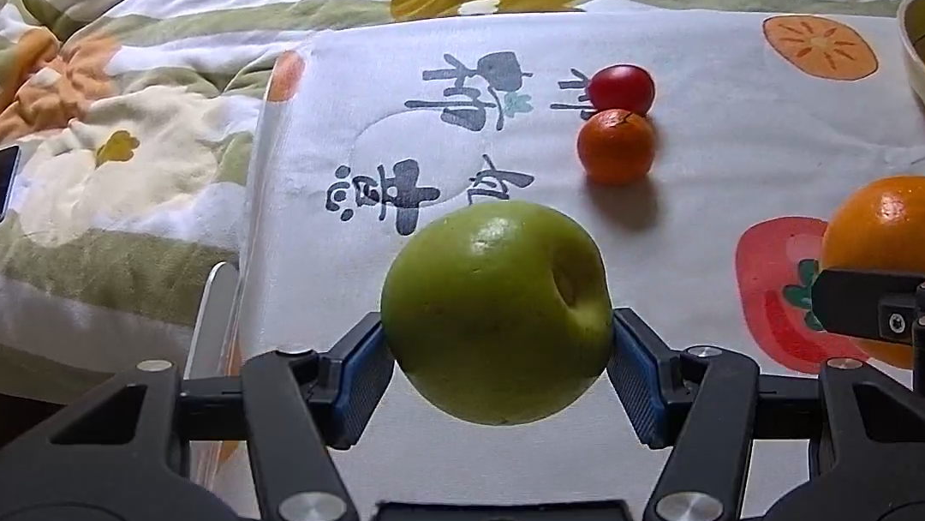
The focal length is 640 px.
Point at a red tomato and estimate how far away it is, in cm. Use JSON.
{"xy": [619, 86], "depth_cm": 32.1}
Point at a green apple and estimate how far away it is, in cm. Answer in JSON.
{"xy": [495, 307], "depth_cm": 11.9}
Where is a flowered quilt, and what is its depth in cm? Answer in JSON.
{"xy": [115, 36], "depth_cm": 77.1}
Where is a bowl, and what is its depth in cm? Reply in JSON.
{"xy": [919, 13], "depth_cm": 37.0}
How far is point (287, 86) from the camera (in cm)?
35.5
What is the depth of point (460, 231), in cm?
12.8
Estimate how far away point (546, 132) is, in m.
0.327
